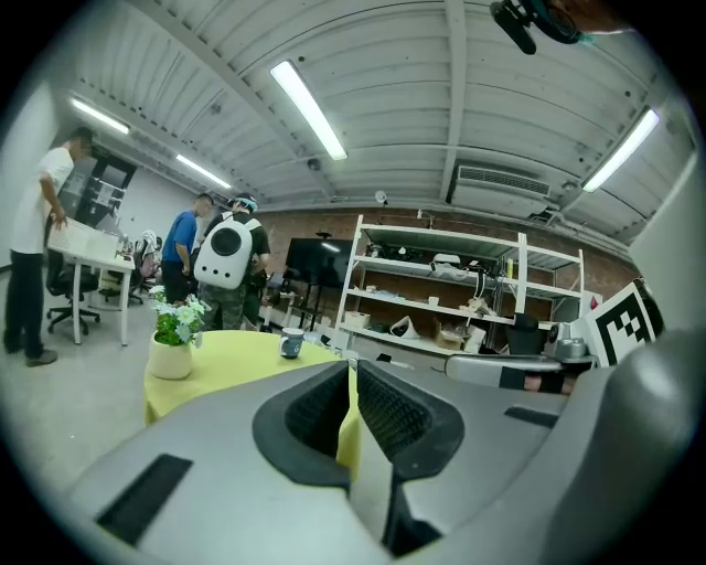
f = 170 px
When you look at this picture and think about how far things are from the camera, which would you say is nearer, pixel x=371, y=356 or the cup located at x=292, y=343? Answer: cup located at x=292, y=343
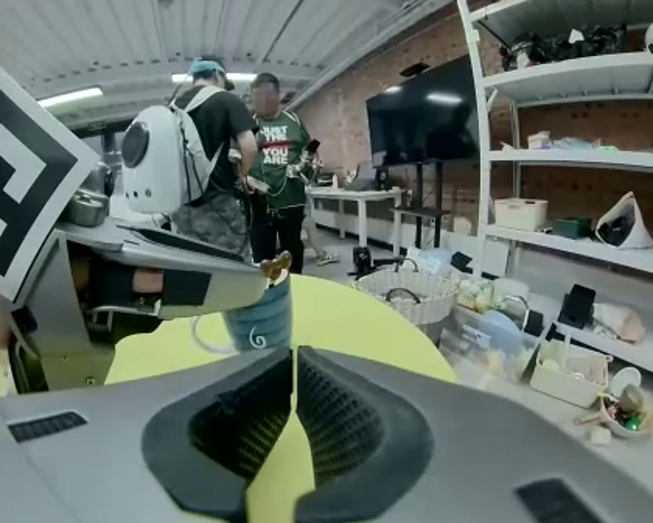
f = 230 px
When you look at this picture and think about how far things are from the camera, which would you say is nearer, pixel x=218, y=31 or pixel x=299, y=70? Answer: pixel x=218, y=31
